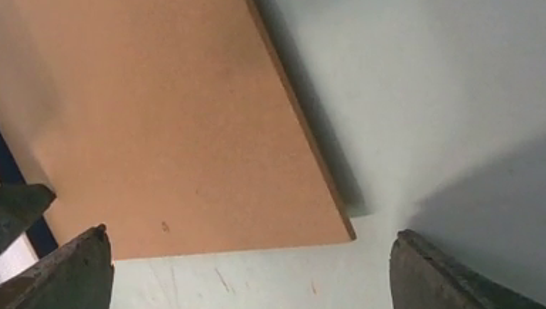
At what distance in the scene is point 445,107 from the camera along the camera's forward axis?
12.3 cm

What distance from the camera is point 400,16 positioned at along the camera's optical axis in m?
0.123

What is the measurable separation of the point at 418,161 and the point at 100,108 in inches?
6.29

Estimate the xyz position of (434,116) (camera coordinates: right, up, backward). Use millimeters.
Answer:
(33, 8, -127)

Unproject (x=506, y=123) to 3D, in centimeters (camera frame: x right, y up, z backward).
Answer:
(4.3, 0.6, -11.4)

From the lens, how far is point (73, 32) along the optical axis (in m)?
0.247

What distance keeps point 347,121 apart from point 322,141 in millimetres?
13

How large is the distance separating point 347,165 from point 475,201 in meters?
0.036

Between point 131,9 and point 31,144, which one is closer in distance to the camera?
point 131,9

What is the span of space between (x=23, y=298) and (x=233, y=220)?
11.0 cm

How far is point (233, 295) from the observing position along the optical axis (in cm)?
23.6

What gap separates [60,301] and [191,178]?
109mm

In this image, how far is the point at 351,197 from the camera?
15.7 centimetres

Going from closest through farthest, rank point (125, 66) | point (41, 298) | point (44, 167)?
1. point (41, 298)
2. point (125, 66)
3. point (44, 167)

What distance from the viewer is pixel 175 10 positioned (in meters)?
0.181

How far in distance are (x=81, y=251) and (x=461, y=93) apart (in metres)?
0.081

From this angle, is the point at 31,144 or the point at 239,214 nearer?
the point at 239,214

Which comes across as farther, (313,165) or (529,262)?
(313,165)

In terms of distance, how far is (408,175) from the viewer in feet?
0.454

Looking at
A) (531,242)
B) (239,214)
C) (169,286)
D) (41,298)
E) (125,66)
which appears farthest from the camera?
(169,286)

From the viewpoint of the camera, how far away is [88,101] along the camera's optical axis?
26.1 centimetres

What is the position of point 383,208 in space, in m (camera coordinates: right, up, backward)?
(0.027, -0.013, -0.150)

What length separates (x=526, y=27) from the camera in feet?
0.342
